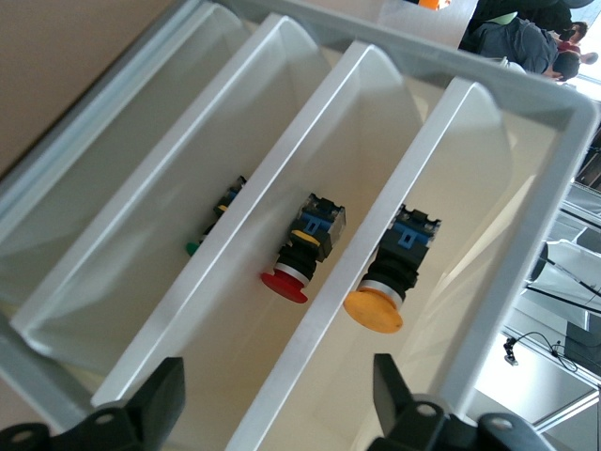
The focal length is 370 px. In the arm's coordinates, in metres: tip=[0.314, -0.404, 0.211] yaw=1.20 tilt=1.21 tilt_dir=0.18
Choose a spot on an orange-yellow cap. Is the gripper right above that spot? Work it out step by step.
Orange-yellow cap: pixel (368, 305)
Spot straight below the gripper: (280, 367)
Error right in the picture ≈ 0.062 m
Error up in the picture ≈ -0.036 m, after correcting for the viewing angle (in raw pixels, the point is above the landing spot)
Picture right, in the arm's axes = (cos(yaw), sin(yaw)) = (cos(1.20), sin(1.20)) = (0.362, 0.932)
Picture up, in the arm's axes = (-sin(yaw), cos(yaw)) = (-0.932, 0.362)
Move = error right × picture right + error up × picture up = 0.062 × (0.362, 0.932) + (-0.036) × (-0.932, 0.362) = (0.056, 0.045) m
Target = tip + move = (0.314, -0.404) + (0.056, 0.045) = (0.370, -0.359) m
Length of the move = √(0.056² + 0.045²) = 0.072 m
Lined up (within 0.02 m)? 0.072 ≥ 0.02, so no
